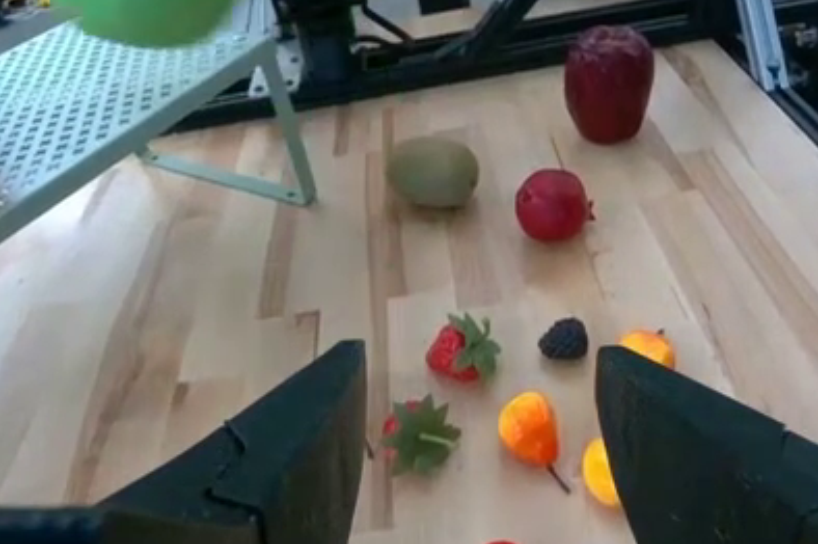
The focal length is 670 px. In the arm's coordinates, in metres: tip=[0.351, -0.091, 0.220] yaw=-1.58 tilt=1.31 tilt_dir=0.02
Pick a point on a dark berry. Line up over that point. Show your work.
Dark berry: at (565, 343)
Spot straight below the gripper: below the image
Error right in the image ≈ 0.047 m
Error up in the image ≈ 0.190 m
Image right, in the arm's axes = (cos(yaw), sin(yaw)) = (cos(-1.58), sin(-1.58)) = (-0.009, -1.000)
Image up, in the arm's axes = (-sin(yaw), cos(yaw)) = (1.000, -0.009)
Move = error right × image right + error up × image up = 0.047 × (-0.009, -1.000) + 0.190 × (1.000, -0.009) = (0.190, -0.049) m
Goal = tip + move = (0.351, -0.091) + (0.190, -0.049) = (0.541, -0.140) m
Length of the move = √(0.190² + (-0.049)²) = 0.196 m
Lined up already (within 0.02 m)? 0.196 ≥ 0.02, so no
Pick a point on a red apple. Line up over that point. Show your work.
Red apple: at (611, 57)
Spot straight below the gripper: below the image
Error right in the image ≈ 0.115 m
Error up in the image ≈ 0.394 m
Image right, in the arm's axes = (cos(yaw), sin(yaw)) = (cos(-1.58), sin(-1.58)) = (-0.009, -1.000)
Image up, in the arm's axes = (-sin(yaw), cos(yaw)) = (1.000, -0.009)
Move = error right × image right + error up × image up = 0.115 × (-0.009, -1.000) + 0.394 × (1.000, -0.009) = (0.393, -0.119) m
Goal = tip + move = (0.351, -0.091) + (0.393, -0.119) = (0.744, -0.210) m
Length of the move = √(0.393² + (-0.119)²) = 0.411 m
Lined up already (within 0.02 m)? 0.411 ≥ 0.02, so no
